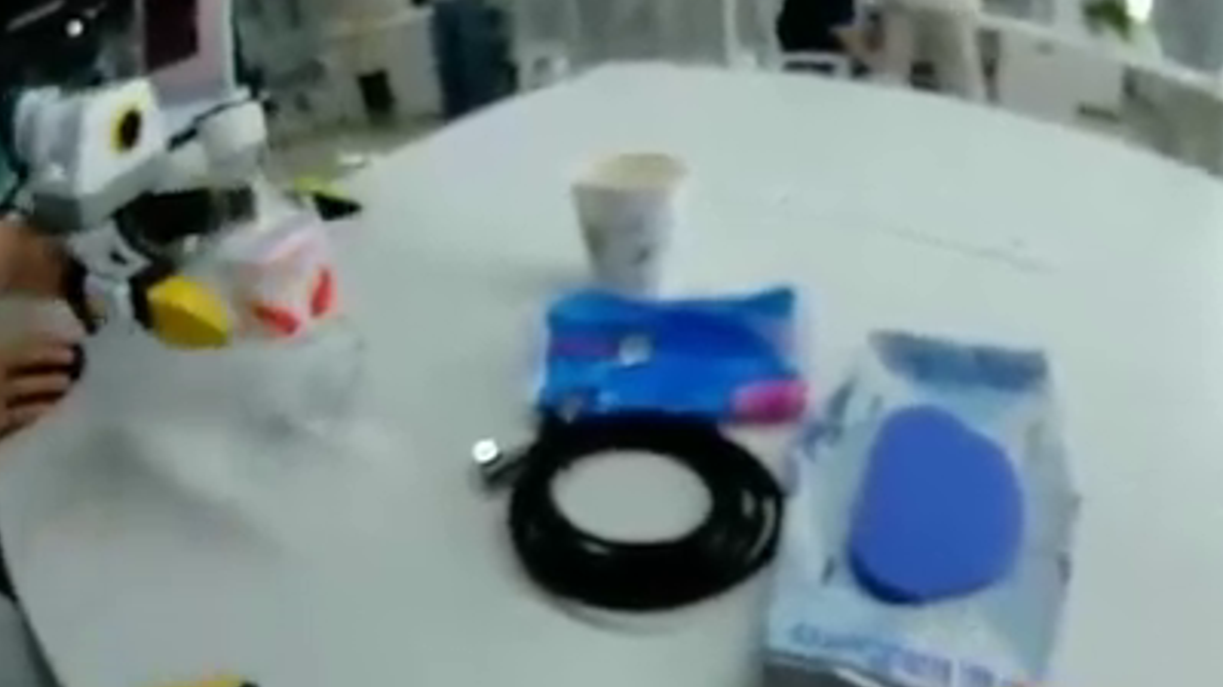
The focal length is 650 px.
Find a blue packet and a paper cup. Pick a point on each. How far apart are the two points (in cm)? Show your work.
Blue packet: pixel (688, 357), depth ~ 32.8 cm
Paper cup: pixel (626, 194), depth ~ 34.7 cm
Difference in the image plane ~ 9.7 cm
Depth difference = 34.7 - 32.8 = 1.9 cm
Total distance = sqrt(difference in the image plane**2 + depth difference**2) = sqrt(9.7**2 + 1.9**2) = 9.9 cm
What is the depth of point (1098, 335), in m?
0.337
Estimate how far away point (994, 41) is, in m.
2.076
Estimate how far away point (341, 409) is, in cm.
34.7
